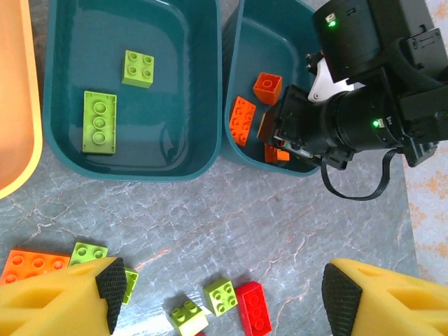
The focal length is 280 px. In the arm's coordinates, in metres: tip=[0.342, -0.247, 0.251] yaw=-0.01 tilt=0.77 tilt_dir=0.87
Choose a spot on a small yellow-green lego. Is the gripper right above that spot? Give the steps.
Small yellow-green lego: at (189, 320)
Where the gripper would land: (111, 224)
Gap right in the picture: about 0.078 m
Gap up in the picture: about -0.105 m
Picture right, in the arm's axes = (cos(yaw), sin(yaw)) = (cos(-0.01), sin(-0.01)) = (1.000, -0.010)
Picture up, in the arm's axes = (-sin(yaw), cos(yaw)) = (0.010, 1.000)
Move = gap right * picture right + gap up * picture up = 0.078 * (1.000, -0.010) + (-0.105) * (0.010, 1.000) = (0.077, -0.106) m
New position = tip + move = (0.342, -0.247) + (0.077, -0.106) = (0.419, -0.353) m
Distance to move = sqrt(0.077^2 + (-0.106)^2) = 0.131 m
Lined up (within 0.02 m)? 0.131 >= 0.02, so no
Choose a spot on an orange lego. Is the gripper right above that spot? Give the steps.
Orange lego: at (24, 264)
Where the gripper would land: (111, 224)
Gap right in the picture: about -0.075 m
Gap up in the picture: about -0.030 m
Picture right, in the arm's axes = (cos(yaw), sin(yaw)) = (cos(-0.01), sin(-0.01)) = (1.000, -0.010)
Picture up, in the arm's axes = (-sin(yaw), cos(yaw)) = (0.010, 1.000)
Move = gap right * picture right + gap up * picture up = -0.075 * (1.000, -0.010) + (-0.030) * (0.010, 1.000) = (-0.075, -0.029) m
New position = tip + move = (0.342, -0.247) + (-0.075, -0.029) = (0.267, -0.276) m
Distance to move = sqrt((-0.075)^2 + (-0.029)^2) = 0.080 m
Lined up (within 0.02 m)? 0.080 >= 0.02, so no
